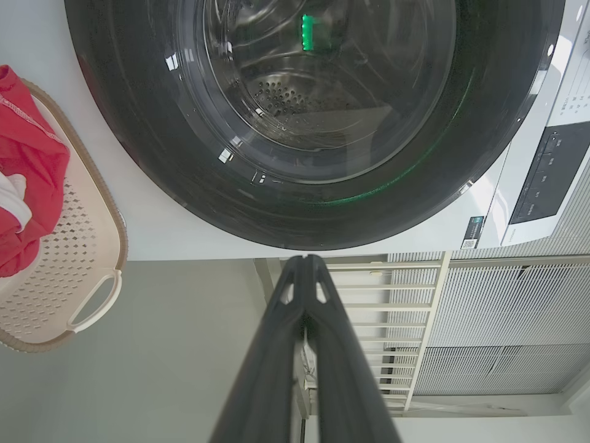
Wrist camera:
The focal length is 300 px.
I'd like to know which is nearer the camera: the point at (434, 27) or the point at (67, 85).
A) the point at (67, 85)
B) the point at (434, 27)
B) the point at (434, 27)
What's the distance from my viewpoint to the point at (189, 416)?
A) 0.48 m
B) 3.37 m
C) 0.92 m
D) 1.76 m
C) 0.92 m
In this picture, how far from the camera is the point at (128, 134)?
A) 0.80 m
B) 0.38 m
B) 0.38 m
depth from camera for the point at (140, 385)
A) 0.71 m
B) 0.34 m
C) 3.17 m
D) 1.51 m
A) 0.71 m
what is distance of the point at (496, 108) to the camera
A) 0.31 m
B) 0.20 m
A) 0.31 m
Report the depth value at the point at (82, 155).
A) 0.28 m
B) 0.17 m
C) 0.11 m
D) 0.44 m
D) 0.44 m
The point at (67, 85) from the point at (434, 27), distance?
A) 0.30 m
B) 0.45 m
B) 0.45 m
